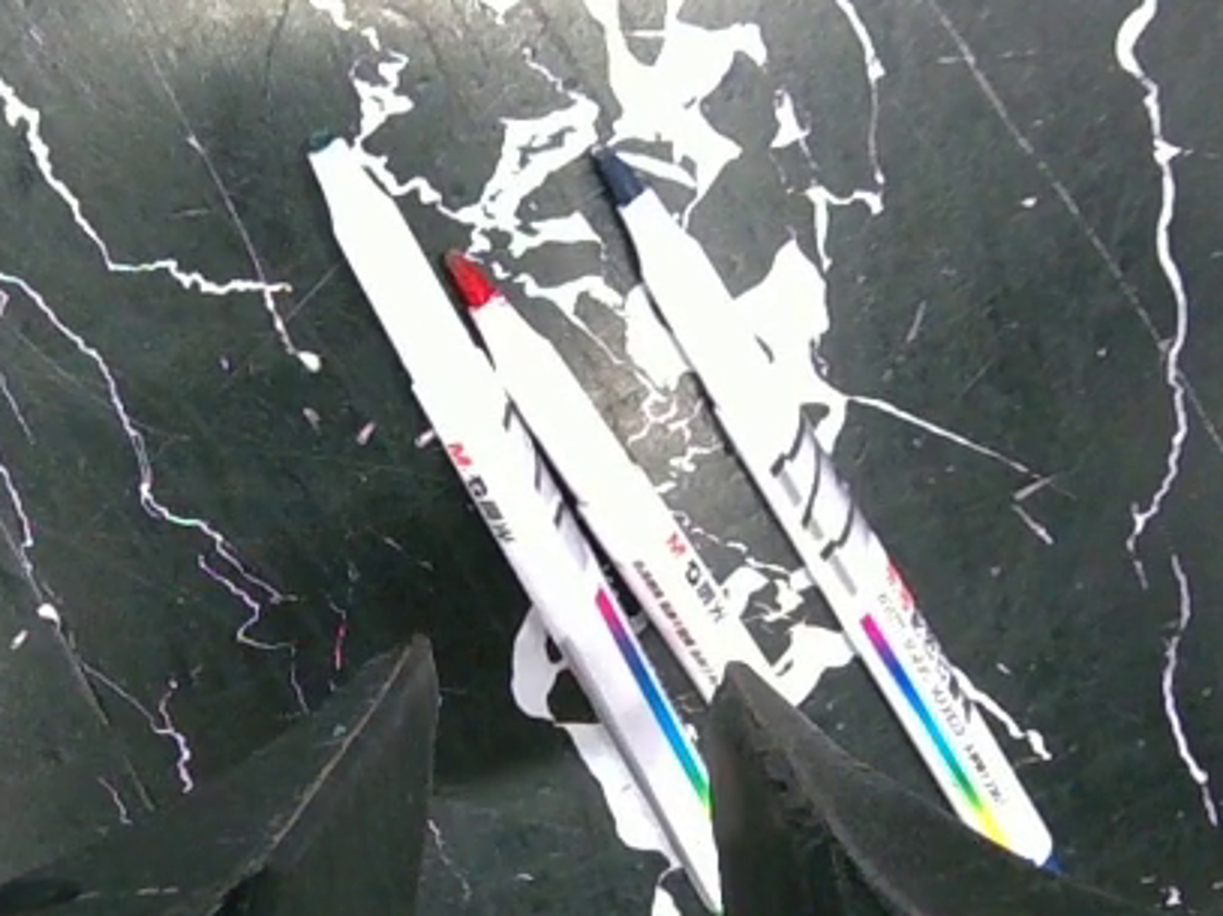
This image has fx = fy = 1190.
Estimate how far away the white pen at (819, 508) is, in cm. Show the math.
Physical size ≈ 1.0 cm
Opposite edges: (785, 529), (850, 490)
Size in the image = √((850 − 785)² + (529 − 490)²) = 76 px
Distance from the camera = focal length × physical size ÷ size in the image = 1190 × 1.0 ÷ 76 = 15.7 cm
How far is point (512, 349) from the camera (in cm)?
14.7
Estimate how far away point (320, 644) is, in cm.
16.1
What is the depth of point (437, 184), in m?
0.14
